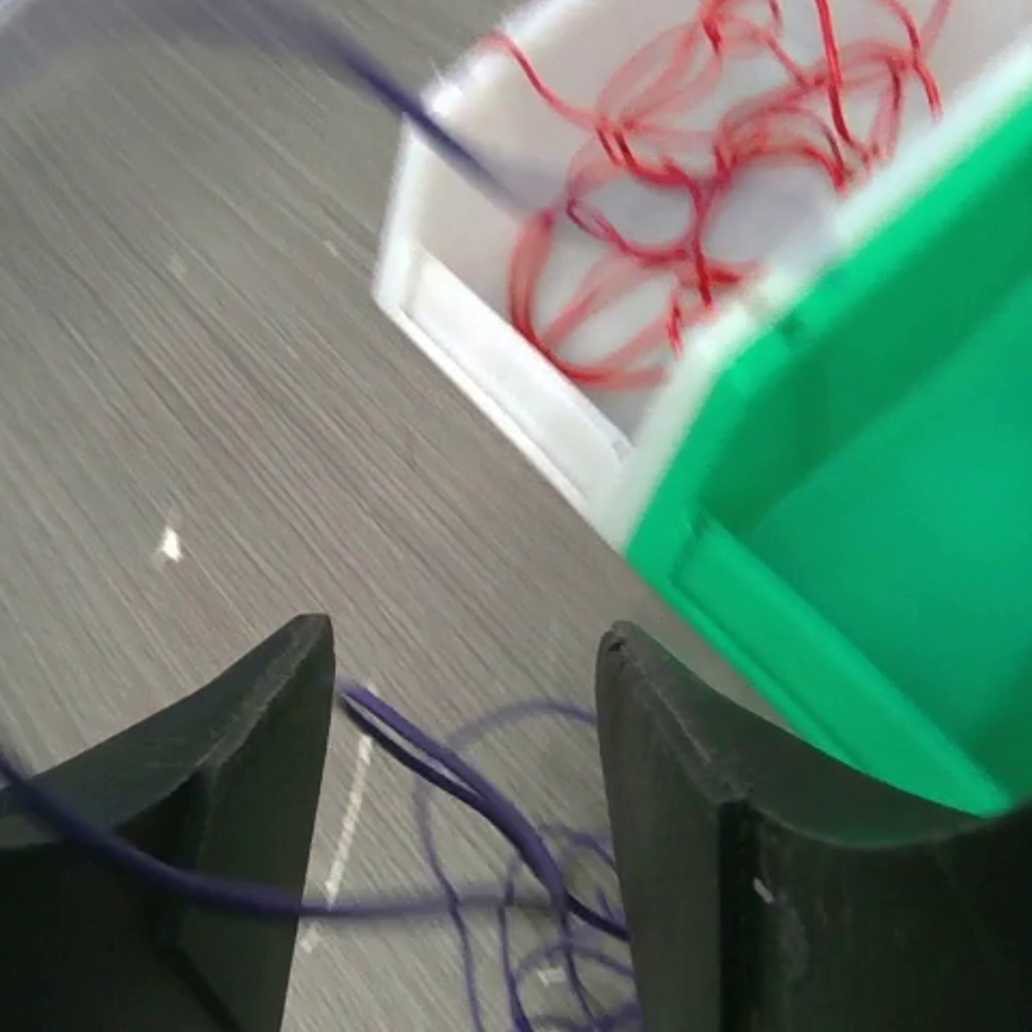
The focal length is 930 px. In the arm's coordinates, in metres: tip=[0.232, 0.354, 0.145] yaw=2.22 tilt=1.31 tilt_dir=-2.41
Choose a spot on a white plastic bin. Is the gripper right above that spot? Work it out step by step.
White plastic bin: pixel (452, 226)
Going straight down, the gripper lands at: (597, 769)
Gap right in the image ≈ -0.026 m
Gap up in the image ≈ 0.156 m
Image right, in the arm's axes = (cos(yaw), sin(yaw)) = (cos(2.22), sin(2.22)) = (-0.605, 0.797)
Image up, in the arm's axes = (-sin(yaw), cos(yaw)) = (-0.797, -0.605)
Move = gap right · image right + gap up · image up = -0.026 · (-0.605, 0.797) + 0.156 · (-0.797, -0.605) = (-0.109, -0.115) m
Target = tip + move = (0.232, 0.354) + (-0.109, -0.115) = (0.123, 0.239) m
Distance to move = √((-0.109)² + (-0.115)²) = 0.158 m
Lined up (within 0.02 m)? 0.158 ≥ 0.02, so no
